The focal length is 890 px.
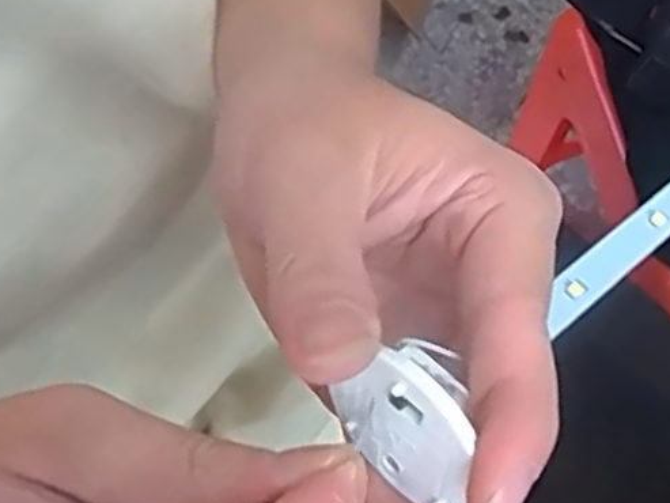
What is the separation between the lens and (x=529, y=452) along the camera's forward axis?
0.145 meters

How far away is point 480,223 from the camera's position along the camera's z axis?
0.595 ft

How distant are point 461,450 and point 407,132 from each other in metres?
0.076

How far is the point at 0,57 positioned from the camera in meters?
0.265

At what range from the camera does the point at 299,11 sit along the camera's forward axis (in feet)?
0.796

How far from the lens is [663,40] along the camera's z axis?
491mm

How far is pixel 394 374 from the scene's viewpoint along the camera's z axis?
15.3 centimetres

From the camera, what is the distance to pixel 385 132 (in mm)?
195

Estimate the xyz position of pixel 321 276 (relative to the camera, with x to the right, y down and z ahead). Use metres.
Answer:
(-0.002, 0.005, 0.163)

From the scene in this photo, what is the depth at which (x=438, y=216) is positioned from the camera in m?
0.190

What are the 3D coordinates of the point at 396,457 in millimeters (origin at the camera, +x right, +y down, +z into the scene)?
(12, 40, 171)

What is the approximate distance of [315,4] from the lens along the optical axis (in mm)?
244

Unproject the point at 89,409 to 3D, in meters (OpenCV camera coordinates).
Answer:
(-0.045, 0.030, 0.175)
